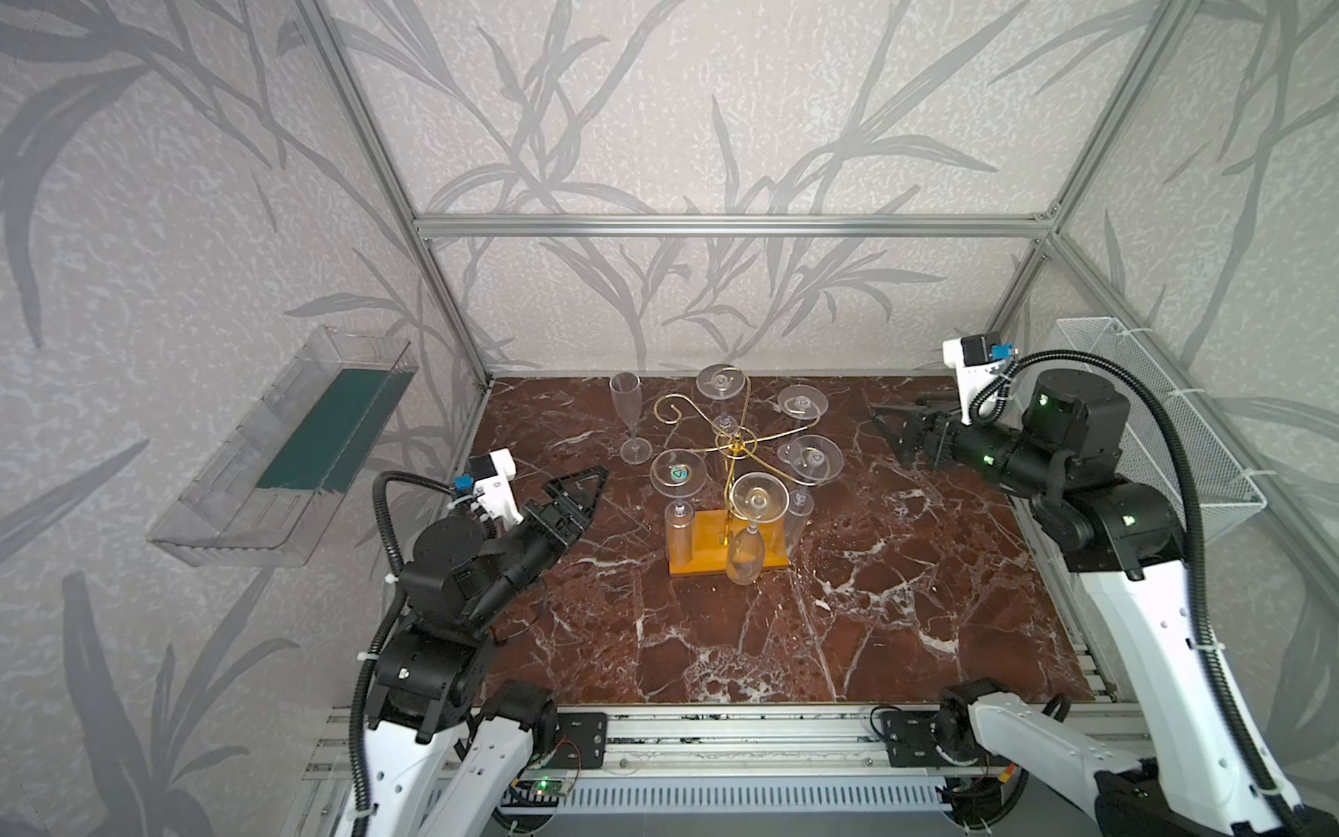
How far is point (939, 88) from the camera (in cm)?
81.6
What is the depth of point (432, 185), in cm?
92.4
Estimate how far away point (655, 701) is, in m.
0.790
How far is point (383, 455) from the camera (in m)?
0.915
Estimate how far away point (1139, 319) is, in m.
0.803
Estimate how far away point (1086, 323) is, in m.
0.814
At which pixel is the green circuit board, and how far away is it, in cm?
(542, 786), 71.5 cm
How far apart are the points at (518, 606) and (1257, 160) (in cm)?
122.2
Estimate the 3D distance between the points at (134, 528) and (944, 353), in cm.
84.9
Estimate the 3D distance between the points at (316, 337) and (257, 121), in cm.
28.2
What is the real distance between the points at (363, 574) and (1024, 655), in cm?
110.0
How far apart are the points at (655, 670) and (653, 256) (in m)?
0.764
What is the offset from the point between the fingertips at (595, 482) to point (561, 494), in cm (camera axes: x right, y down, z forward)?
-1.7, 0.2, -9.2
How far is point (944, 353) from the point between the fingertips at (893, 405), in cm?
10.5
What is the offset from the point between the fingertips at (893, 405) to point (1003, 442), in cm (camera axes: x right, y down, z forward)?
6.4, 4.0, -12.4
